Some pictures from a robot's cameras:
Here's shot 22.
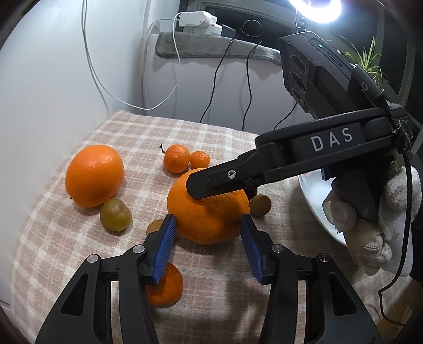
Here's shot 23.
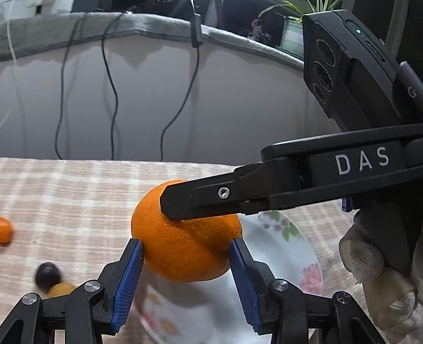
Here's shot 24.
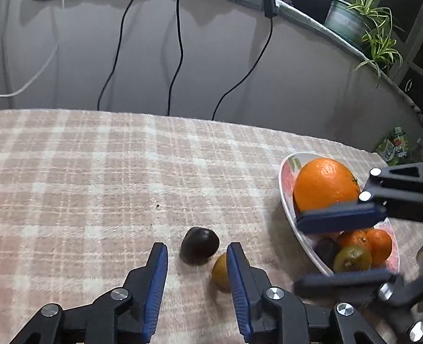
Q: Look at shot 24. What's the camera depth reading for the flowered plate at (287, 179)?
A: 21.5 centimetres.
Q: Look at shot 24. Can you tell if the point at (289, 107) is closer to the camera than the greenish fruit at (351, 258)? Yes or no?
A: No.
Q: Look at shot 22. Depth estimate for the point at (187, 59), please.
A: 36.6 centimetres.
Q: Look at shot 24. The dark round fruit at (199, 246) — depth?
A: 14.7 centimetres.
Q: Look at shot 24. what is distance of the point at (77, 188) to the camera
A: 16.1 centimetres.
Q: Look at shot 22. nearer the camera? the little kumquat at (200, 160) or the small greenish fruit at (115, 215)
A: The small greenish fruit.
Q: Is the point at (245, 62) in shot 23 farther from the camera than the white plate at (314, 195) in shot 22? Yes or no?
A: Yes.
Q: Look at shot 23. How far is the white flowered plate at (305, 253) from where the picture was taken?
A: 19.7 centimetres.
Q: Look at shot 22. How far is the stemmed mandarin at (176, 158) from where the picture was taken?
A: 19.2 centimetres.
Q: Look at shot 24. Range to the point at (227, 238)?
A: 17.9 centimetres.
